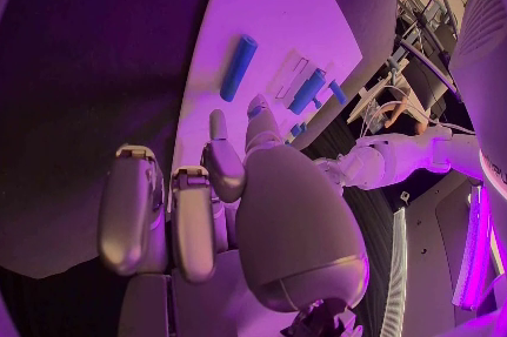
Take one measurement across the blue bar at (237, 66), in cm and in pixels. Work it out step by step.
Physical size ≈ 5.0 cm
Edges: (224, 100), (250, 37)
Size in the image = √((250 − 224)² + (100 − 37)²) = 68 px
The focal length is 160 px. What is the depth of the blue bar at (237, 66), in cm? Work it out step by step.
Distance from the camera = focal length × physical size ÷ size in the image = 160 × 5.0 ÷ 68 = 11.8 cm
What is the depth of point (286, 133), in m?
0.364
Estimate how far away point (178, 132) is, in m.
0.153
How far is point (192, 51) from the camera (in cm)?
10.3
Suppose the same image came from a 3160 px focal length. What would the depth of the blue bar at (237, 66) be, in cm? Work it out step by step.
Distance from the camera = focal length × physical size ÷ size in the image = 3160 × 5.0 ÷ 68 = 232.4 cm
